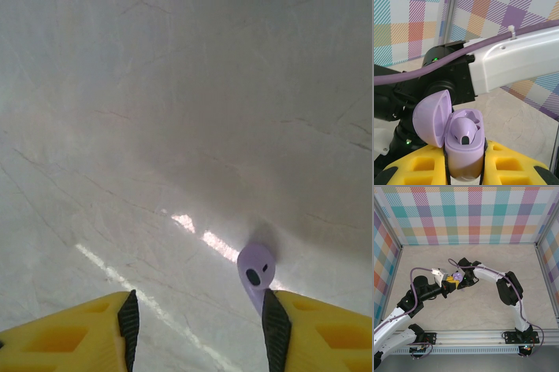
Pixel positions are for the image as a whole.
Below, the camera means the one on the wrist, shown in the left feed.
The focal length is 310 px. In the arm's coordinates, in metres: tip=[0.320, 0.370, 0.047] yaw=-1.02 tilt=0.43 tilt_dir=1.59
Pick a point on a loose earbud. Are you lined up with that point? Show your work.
Loose earbud: pixel (255, 271)
Spot straight below the gripper: (230, 258)
Error right in the image ~ 0.013 m
Error up in the image ~ 0.005 m (as if seen from straight overhead; perspective puts the point's pixel below the landing spot)
Image right, in the arm's axes = (cos(yaw), sin(yaw)) = (cos(-1.02), sin(-1.02)) = (0.523, -0.852)
Image up, in the arm's axes = (-sin(yaw), cos(yaw)) = (0.852, 0.523)
Move = error right * image right + error up * image up = 0.013 * (0.523, -0.852) + 0.005 * (0.852, 0.523) = (0.011, -0.008) m
Target = tip + move = (0.320, 0.370) + (0.011, -0.008) = (0.331, 0.362) m
Length of the move = sqrt(0.011**2 + (-0.008)**2) = 0.014 m
Lined up (within 0.02 m)? 0.014 < 0.02, so yes
